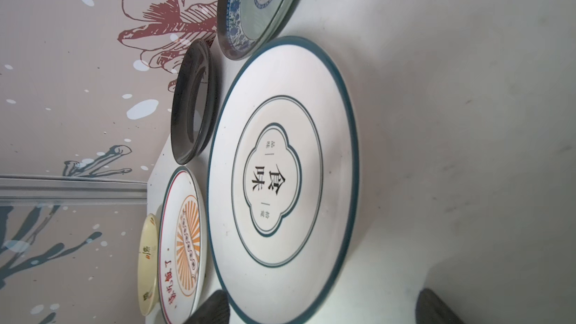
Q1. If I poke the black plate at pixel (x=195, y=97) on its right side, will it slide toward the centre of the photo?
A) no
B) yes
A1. A) no

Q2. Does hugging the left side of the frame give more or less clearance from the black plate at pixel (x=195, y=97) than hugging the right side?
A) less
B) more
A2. A) less

